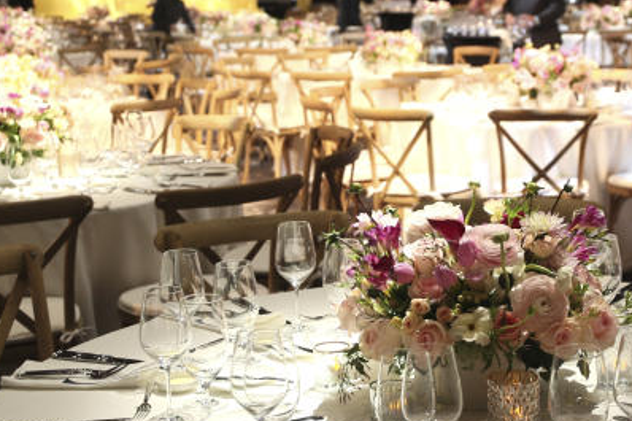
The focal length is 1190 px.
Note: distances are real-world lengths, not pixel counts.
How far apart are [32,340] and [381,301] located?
218 centimetres

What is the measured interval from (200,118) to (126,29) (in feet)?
35.5

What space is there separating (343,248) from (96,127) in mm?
3288

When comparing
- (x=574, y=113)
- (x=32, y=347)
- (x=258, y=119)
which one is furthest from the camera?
(x=258, y=119)

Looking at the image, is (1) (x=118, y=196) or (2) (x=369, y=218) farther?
(1) (x=118, y=196)

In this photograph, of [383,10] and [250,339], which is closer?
[250,339]

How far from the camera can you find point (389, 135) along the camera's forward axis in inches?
281

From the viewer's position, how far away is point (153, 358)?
2291mm

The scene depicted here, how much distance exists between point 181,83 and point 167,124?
1.61 meters

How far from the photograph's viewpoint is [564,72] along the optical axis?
621 centimetres

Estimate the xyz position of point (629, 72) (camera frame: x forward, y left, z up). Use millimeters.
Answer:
(7717, -2082, 918)

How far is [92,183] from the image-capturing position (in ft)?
16.1

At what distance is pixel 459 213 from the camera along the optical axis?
2.06 meters

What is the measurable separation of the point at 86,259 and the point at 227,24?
10.3m

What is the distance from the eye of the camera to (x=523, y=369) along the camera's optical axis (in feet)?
6.66

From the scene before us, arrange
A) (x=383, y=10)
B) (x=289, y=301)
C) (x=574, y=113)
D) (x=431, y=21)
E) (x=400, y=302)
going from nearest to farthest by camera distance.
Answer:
(x=400, y=302) → (x=289, y=301) → (x=574, y=113) → (x=431, y=21) → (x=383, y=10)

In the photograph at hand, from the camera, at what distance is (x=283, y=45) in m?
11.9

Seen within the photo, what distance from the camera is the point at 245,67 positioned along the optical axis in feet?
36.0

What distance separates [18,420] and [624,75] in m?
6.04

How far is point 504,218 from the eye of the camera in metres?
2.19

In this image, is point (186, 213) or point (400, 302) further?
point (186, 213)

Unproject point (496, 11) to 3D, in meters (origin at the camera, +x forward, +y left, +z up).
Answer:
(13.02, -2.00, 2.21)

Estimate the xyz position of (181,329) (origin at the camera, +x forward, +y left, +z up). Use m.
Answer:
(2.21, 0.24, -0.22)
